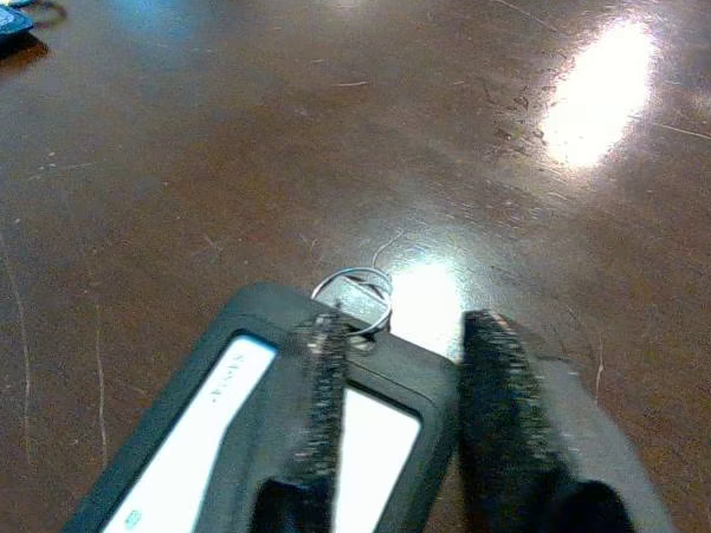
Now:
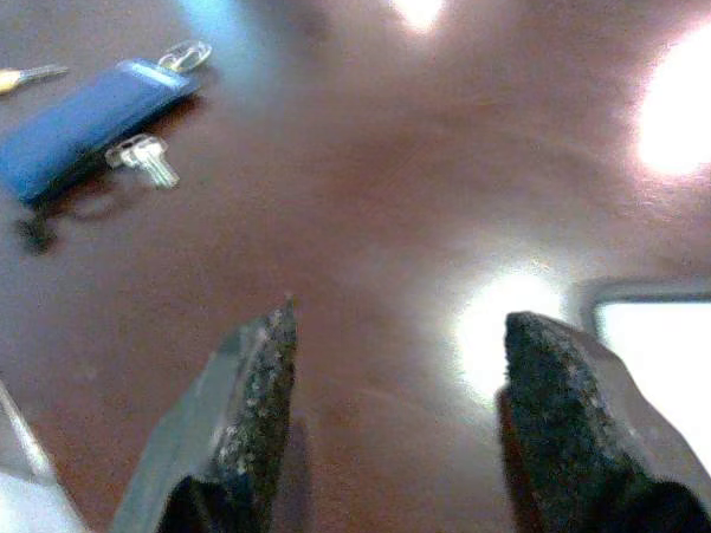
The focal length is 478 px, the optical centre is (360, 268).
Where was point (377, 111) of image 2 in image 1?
[245, 84]
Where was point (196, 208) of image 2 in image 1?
[7, 176]
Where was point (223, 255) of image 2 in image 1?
[28, 237]
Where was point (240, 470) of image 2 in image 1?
on the gripper
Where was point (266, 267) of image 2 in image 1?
[80, 255]
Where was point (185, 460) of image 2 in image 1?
on the gripper
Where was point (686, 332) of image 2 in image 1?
hidden
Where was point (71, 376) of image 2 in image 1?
out of view
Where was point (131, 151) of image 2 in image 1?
out of view
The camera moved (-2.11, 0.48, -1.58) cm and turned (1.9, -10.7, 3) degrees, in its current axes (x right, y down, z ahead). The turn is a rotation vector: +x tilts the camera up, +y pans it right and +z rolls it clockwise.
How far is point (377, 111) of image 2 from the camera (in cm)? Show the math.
In image 1: (245, 84)
Lens distortion: small
With the camera's turn undone = (245, 84) rotated by (-1.9, 10.7, -3) degrees = (329, 111)
Parallax in x = 329 − 377 = -48 px
Pixels from centre = 329 − 360 = -31 px
Depth = (focal length × move right − pixels from centre × move ahead) ÷ parallax = (478 × (-2.11) − (-31) × (-1.58)) ÷ (-48) = (-1008.58 − 48.98) ÷ (-48) = -1057.56 ÷ (-48) = 22.0 cm
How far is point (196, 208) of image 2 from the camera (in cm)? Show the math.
In image 1: (7, 176)
Lens distortion: small
With the camera's turn undone = (7, 176) rotated by (-1.9, 10.7, -3) degrees = (127, 216)
Parallax in x = 127 − 196 = -69 px
Pixels from centre = 127 − 360 = -233 px
Depth = (focal length × move right − pixels from centre × move ahead) ÷ parallax = (478 × (-2.11) − (-233) × (-1.58)) ÷ (-69) = (-1008.58 − 368.14) ÷ (-69) = -1376.72 ÷ (-69) = 20.0 cm
